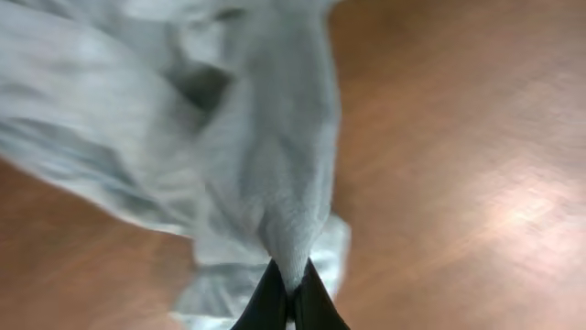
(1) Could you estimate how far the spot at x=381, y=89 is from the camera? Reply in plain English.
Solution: 15.6 centimetres.
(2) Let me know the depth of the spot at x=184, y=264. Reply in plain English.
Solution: I'd estimate 17.0 centimetres.
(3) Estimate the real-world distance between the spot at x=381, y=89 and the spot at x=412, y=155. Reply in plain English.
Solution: Somewhere around 3.9 centimetres.
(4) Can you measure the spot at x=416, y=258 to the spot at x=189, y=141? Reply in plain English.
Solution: About 14.0 centimetres.
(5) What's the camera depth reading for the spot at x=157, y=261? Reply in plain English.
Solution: Somewhere near 17.0 centimetres.
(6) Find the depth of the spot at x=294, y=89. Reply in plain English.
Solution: Roughly 15.7 centimetres from the viewpoint.
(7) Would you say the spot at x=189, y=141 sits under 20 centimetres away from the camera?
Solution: yes
